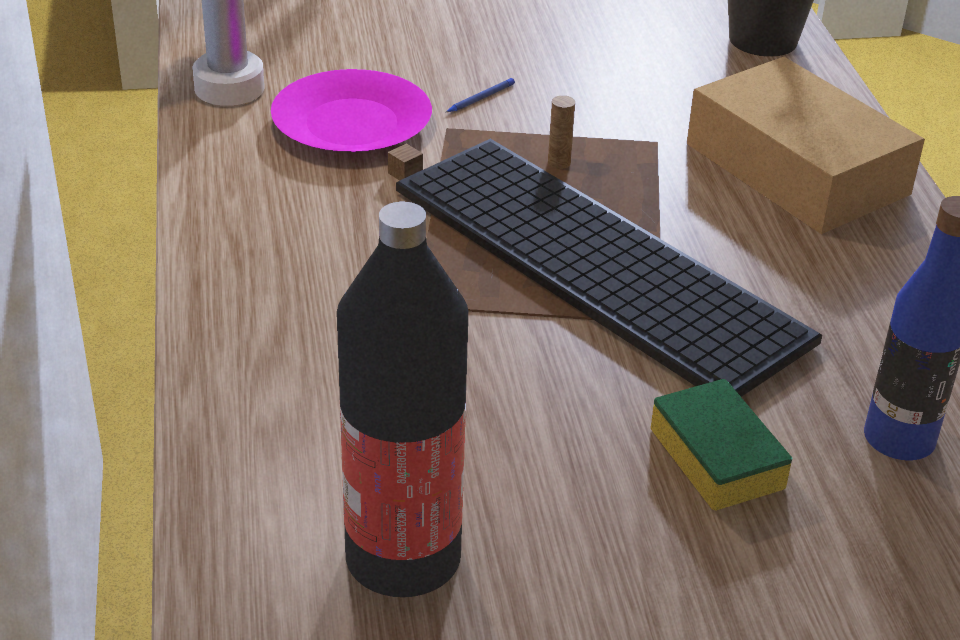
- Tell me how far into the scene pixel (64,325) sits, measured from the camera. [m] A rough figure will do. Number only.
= 2.2
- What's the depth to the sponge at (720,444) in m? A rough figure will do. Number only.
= 1.2
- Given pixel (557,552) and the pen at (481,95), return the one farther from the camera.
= pen at (481,95)
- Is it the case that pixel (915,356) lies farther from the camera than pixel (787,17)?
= No
